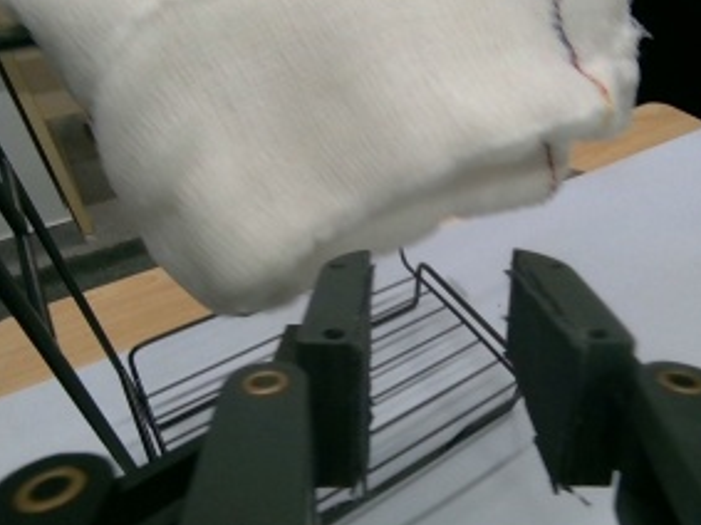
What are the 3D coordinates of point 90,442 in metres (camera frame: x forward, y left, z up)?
(0.328, 0.154, -0.107)

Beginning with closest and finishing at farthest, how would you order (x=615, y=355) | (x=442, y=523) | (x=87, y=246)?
(x=615, y=355) → (x=442, y=523) → (x=87, y=246)

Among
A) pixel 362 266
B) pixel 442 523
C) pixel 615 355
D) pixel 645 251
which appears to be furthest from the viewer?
pixel 645 251

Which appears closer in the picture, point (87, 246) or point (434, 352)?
point (434, 352)

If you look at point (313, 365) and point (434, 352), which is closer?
point (313, 365)

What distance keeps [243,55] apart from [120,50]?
0.021 meters

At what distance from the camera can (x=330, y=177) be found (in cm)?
11.2

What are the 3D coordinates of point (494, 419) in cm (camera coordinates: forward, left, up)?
(33.2, -9.1, -9.9)

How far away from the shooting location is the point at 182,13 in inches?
3.89

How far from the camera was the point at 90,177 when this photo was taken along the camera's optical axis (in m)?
1.638

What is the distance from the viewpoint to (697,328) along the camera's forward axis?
382 mm

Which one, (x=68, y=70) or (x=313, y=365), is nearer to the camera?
(x=313, y=365)

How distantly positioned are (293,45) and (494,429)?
284 millimetres

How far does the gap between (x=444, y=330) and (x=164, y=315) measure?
0.217 m

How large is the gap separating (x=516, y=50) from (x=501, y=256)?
0.340 m

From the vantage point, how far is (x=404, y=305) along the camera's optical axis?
0.407 m

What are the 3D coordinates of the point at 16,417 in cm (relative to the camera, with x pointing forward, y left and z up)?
(34.3, 20.5, -9.5)

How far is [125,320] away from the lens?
0.426 m

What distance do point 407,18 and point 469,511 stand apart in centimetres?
26.7

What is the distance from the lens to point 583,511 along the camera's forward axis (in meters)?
0.288

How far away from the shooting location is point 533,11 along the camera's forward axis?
123 mm

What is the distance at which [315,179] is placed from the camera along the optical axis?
0.367ft
